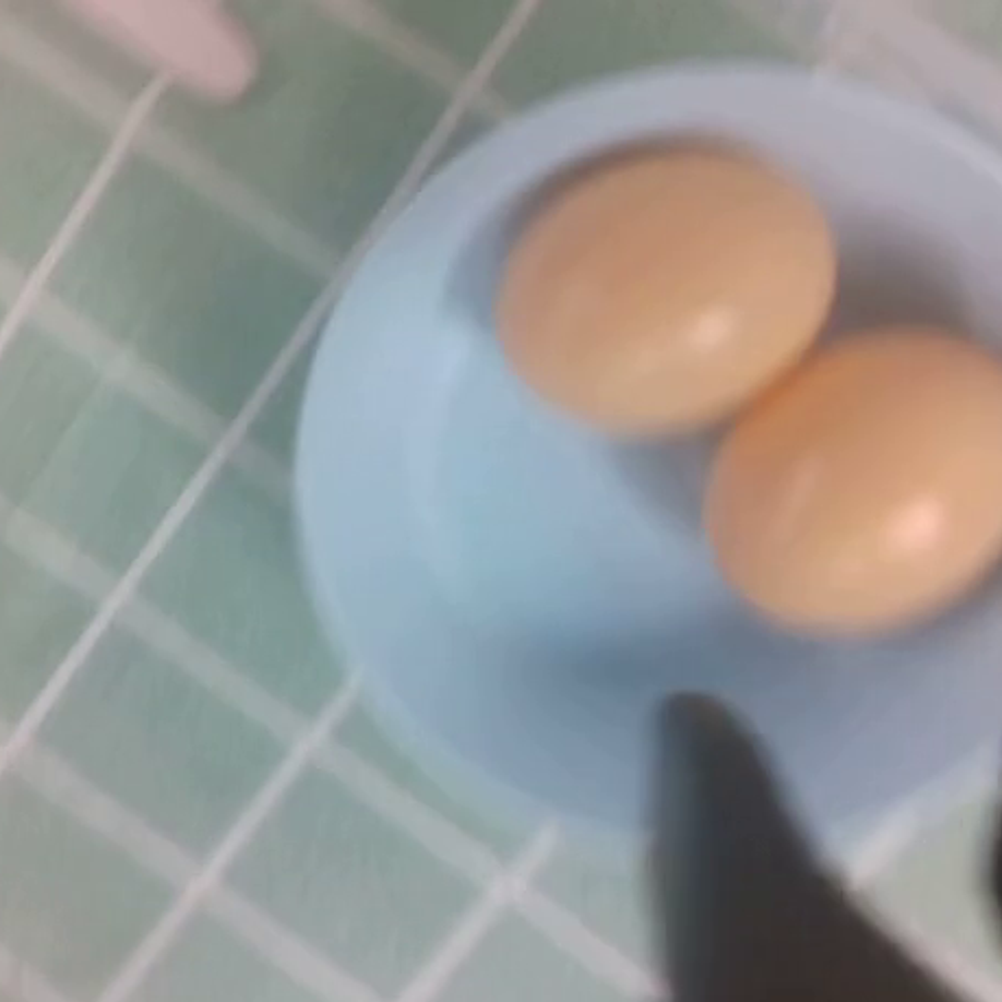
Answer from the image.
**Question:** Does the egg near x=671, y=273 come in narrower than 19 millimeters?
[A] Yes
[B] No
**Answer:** B

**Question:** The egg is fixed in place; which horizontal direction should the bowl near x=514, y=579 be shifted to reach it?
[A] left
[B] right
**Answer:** B

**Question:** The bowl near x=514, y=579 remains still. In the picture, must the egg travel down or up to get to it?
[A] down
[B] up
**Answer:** A

